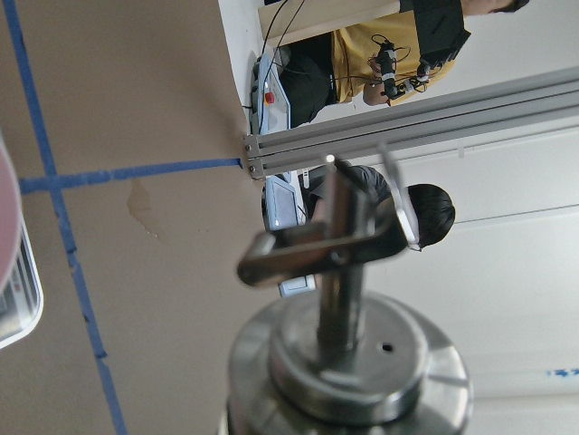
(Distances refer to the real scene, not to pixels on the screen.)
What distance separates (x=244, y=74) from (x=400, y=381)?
3.168ft

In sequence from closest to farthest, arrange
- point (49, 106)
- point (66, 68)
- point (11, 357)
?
1. point (11, 357)
2. point (49, 106)
3. point (66, 68)

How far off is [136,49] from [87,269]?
0.754ft

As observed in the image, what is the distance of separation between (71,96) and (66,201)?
8.4cm

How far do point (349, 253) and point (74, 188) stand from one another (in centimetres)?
23.8

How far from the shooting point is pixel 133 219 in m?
0.367

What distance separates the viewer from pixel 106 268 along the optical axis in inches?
12.86

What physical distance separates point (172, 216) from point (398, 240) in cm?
31.5

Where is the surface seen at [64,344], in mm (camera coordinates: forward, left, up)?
(279, 151, -86)

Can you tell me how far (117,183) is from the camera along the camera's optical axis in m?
0.355

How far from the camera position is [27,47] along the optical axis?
28.7 cm

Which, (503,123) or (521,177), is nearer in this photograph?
(503,123)

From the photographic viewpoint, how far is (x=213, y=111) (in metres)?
0.566

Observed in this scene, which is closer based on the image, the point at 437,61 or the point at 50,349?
the point at 50,349

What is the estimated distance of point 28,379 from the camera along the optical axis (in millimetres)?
249

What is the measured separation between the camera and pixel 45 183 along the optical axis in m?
0.285

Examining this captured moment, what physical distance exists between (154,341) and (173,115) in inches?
9.47

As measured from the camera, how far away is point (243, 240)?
590 mm

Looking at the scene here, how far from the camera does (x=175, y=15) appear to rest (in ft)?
1.648

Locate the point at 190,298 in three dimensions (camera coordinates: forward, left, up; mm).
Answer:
(435, 104, -86)

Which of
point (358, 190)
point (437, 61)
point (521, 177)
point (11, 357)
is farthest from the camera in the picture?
point (521, 177)

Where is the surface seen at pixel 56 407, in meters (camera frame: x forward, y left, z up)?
(0.265, 0.149, -0.121)
